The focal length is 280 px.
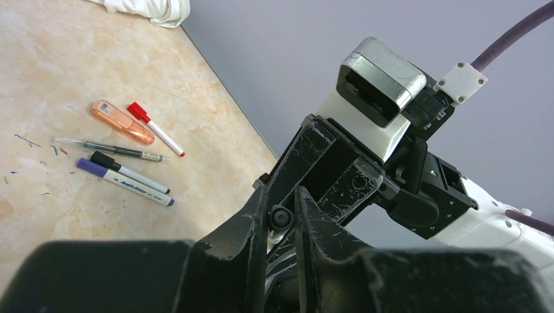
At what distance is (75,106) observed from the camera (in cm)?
35.2

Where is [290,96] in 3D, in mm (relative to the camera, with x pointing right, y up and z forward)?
(20, 139, 649)

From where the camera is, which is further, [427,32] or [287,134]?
[287,134]

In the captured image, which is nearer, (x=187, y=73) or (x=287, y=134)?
(x=187, y=73)

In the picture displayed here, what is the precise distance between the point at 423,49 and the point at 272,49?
302 millimetres

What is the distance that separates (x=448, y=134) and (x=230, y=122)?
43.8 centimetres

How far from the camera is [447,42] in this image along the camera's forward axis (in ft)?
1.642

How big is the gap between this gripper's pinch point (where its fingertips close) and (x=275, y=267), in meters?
0.070

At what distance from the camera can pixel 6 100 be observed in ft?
0.987

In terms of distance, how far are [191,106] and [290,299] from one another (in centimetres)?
36.6

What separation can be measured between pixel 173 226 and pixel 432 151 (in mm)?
512

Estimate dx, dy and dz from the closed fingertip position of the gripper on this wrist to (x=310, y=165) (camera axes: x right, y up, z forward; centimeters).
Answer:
(1.9, 1.3, 3.4)

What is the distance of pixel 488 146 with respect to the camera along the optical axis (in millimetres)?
539

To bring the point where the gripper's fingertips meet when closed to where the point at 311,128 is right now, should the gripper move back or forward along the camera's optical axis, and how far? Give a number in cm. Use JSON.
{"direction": "forward", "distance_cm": 3.1}

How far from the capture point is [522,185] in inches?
21.38

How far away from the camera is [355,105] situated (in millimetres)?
183

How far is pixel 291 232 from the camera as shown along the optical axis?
179mm

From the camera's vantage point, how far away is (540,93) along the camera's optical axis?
47.5cm

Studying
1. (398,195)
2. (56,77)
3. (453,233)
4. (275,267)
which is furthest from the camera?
(56,77)

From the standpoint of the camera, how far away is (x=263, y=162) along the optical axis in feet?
1.974

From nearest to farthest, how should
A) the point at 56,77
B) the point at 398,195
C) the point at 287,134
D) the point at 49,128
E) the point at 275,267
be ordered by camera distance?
the point at 275,267 → the point at 398,195 → the point at 49,128 → the point at 56,77 → the point at 287,134

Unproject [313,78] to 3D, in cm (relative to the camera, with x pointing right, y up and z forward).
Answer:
(7.0, 17.0, 61.4)

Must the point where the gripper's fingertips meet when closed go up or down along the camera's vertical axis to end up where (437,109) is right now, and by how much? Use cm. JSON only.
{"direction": "up", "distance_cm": 4.5}

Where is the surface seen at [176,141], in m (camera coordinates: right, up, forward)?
(-0.168, 0.025, 0.449)

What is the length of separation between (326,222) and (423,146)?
189mm

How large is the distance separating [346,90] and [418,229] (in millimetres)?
171

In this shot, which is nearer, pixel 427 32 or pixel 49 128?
pixel 49 128
